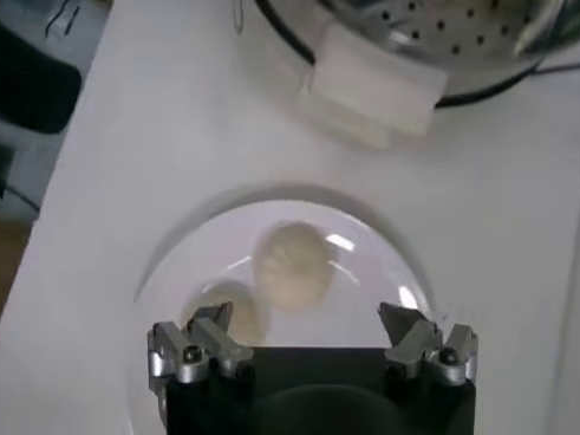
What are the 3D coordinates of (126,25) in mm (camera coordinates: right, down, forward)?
(-178, -209, 426)

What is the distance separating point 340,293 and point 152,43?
1.114ft

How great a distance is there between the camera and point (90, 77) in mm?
414

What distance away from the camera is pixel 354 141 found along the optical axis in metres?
0.441

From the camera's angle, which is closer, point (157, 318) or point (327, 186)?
point (157, 318)

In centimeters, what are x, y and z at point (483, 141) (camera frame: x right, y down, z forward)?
(22.9, -9.0, 46.4)

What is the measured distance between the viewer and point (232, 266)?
400 mm

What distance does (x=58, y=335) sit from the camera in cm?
37.9

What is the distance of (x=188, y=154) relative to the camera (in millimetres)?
418

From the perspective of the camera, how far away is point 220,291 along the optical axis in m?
0.396

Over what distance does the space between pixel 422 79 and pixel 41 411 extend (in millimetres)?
437

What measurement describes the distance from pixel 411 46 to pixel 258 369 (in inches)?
7.66

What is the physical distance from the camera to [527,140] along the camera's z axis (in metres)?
0.472

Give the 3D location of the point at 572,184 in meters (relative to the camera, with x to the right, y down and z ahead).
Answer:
(0.344, -0.039, 0.475)

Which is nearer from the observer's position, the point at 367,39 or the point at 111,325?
the point at 367,39

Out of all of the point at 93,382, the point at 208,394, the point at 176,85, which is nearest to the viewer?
the point at 208,394

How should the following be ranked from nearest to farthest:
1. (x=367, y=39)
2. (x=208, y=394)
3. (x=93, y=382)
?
1. (x=208, y=394)
2. (x=367, y=39)
3. (x=93, y=382)

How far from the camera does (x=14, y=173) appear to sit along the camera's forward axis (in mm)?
884

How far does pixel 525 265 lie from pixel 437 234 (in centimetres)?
11.4

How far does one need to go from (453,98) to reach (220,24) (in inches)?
10.99

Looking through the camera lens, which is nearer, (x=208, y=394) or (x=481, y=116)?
(x=208, y=394)

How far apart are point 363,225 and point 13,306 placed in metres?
0.354

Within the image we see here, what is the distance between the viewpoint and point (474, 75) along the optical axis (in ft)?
0.842
